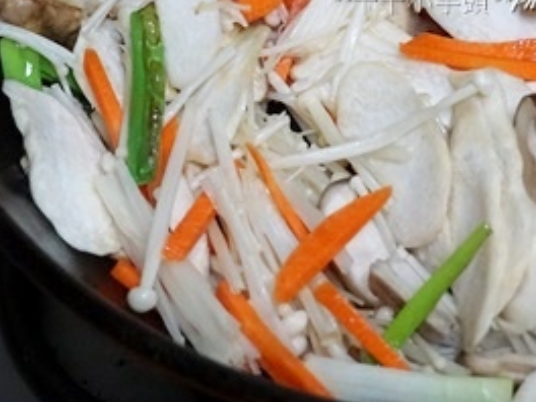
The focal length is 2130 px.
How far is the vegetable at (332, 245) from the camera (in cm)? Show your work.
Edge pixels: (274, 299), (390, 188)
Real span ≈ 4.3 cm
Span in the image = √((390 - 274)² + (299 - 188)²) = 161 px
Distance = focal length · real span / span in the image = 2130 · 4.3 / 161 = 56.9 cm
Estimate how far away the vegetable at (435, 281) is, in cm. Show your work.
Edge pixels: (486, 224), (390, 344)
Real span ≈ 4.0 cm
Span in the image = √((486 - 390)² + (344 - 224)²) = 154 px
Distance = focal length · real span / span in the image = 2130 · 4.0 / 154 = 55.3 cm
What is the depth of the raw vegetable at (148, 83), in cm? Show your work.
Edge pixels: (148, 3), (143, 185)
Real span ≈ 5.2 cm
Span in the image = √((148 - 143)² + (185 - 3)²) = 182 px
Distance = focal length · real span / span in the image = 2130 · 5.2 / 182 = 60.9 cm
